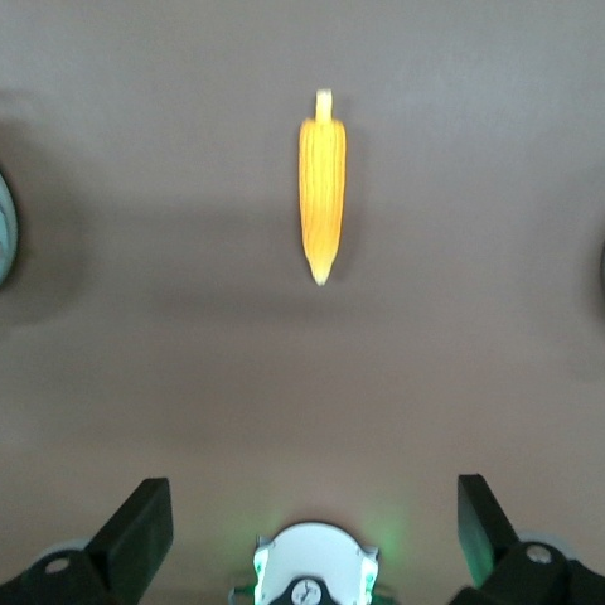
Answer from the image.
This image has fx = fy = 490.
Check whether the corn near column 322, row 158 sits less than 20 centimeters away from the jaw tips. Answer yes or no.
No

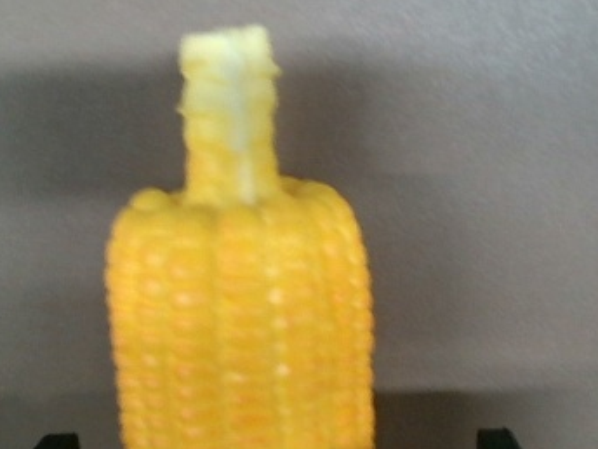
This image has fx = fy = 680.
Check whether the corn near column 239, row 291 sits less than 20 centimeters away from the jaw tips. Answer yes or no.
Yes

